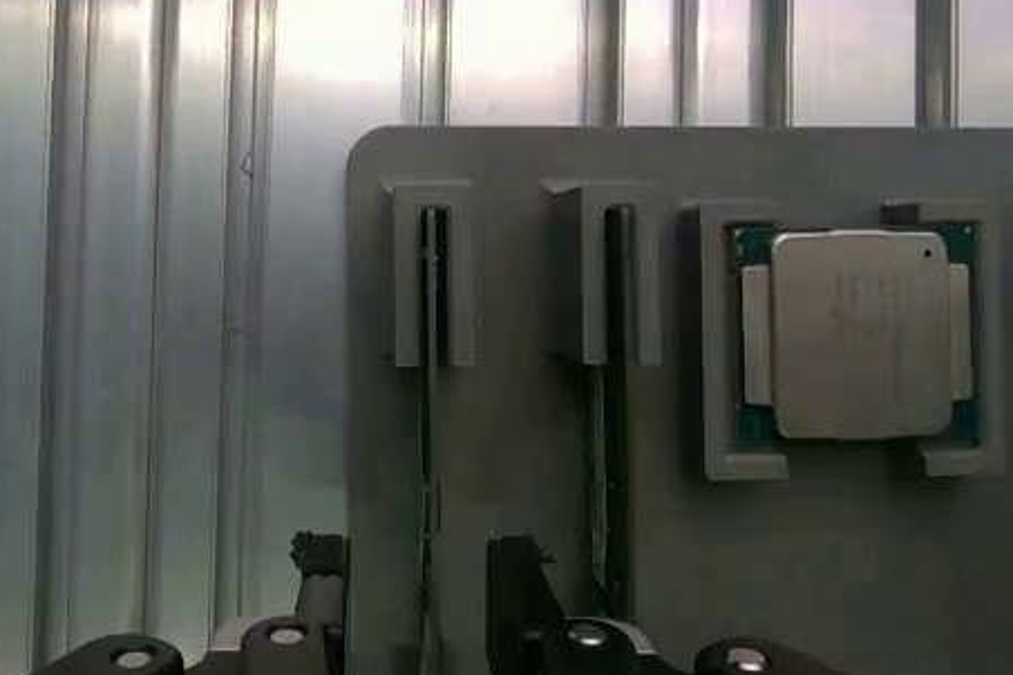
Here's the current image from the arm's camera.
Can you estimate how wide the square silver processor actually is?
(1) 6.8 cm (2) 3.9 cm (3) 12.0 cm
(2) 3.9 cm
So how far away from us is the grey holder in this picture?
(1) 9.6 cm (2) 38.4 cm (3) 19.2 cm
(3) 19.2 cm
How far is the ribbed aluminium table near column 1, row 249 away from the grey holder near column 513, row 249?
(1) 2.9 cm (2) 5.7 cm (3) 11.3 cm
(3) 11.3 cm
